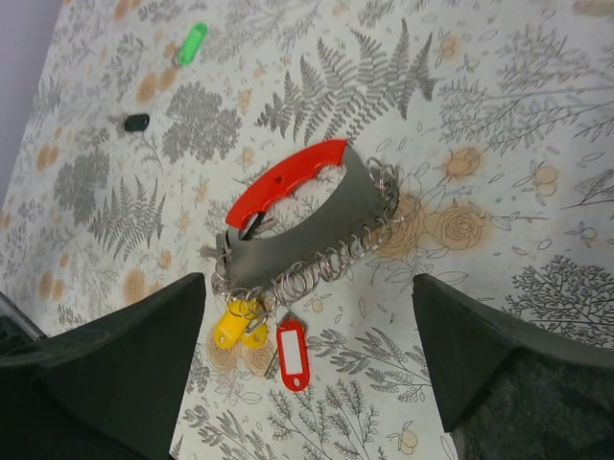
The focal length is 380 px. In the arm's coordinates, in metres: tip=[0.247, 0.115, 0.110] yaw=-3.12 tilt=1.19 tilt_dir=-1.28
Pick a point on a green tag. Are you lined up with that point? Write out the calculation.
Green tag: pixel (197, 34)
Spot straight below the gripper: (403, 296)
Gap right in the picture: about -0.206 m
Gap up in the picture: about 0.288 m
Picture right, in the arm's axes = (cos(yaw), sin(yaw)) = (cos(-3.12), sin(-3.12)) = (-1.000, -0.022)
Picture up, in the arm's axes = (-sin(yaw), cos(yaw)) = (0.022, -1.000)
Move = gap right * picture right + gap up * picture up = -0.206 * (-1.000, -0.022) + 0.288 * (0.022, -1.000) = (0.212, -0.283) m
New position = tip + move = (0.247, 0.115) + (0.212, -0.283) = (0.459, -0.168) m
Length of the move = sqrt(0.212^2 + (-0.283)^2) = 0.354 m
Lined up (within 0.02 m)? 0.354 >= 0.02, so no
